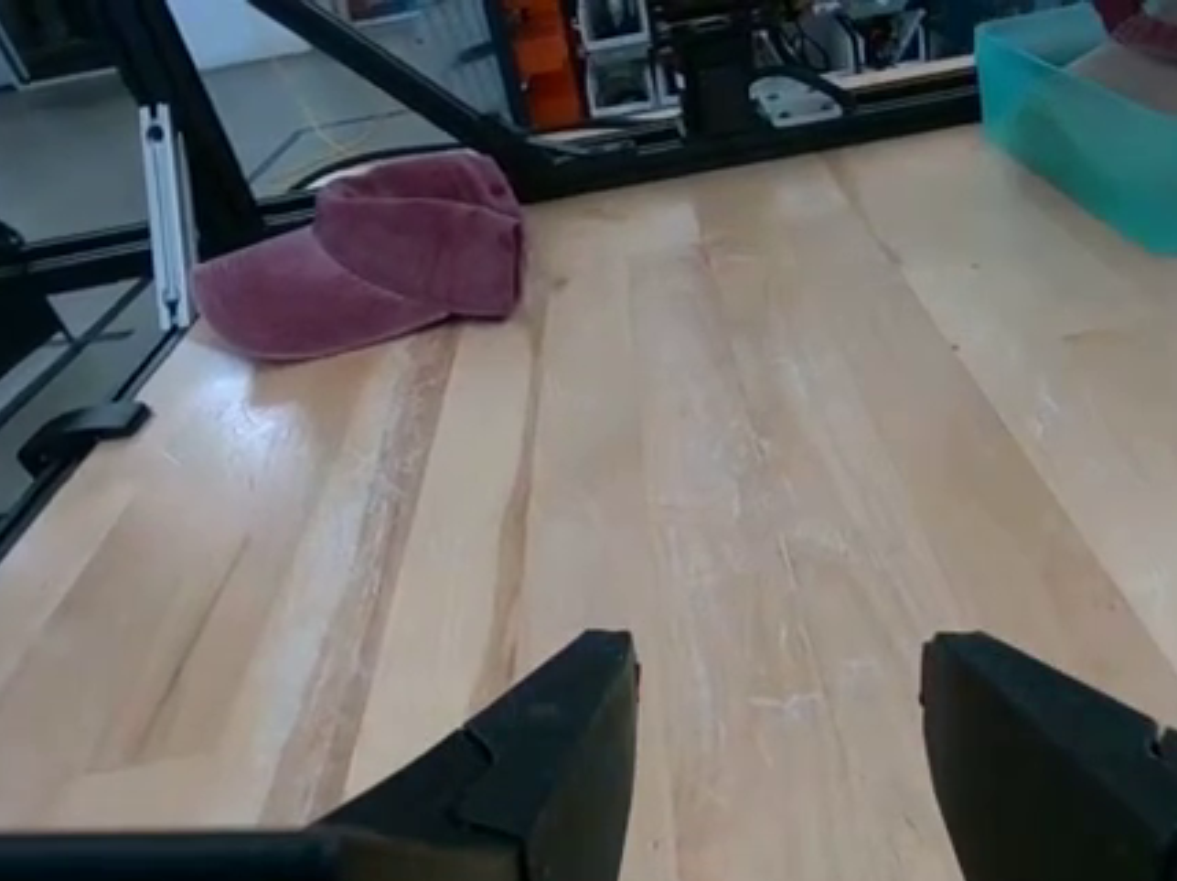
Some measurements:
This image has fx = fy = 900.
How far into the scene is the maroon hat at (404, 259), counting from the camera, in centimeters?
49.0 centimeters.
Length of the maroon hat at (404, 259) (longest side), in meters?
0.186 meters.
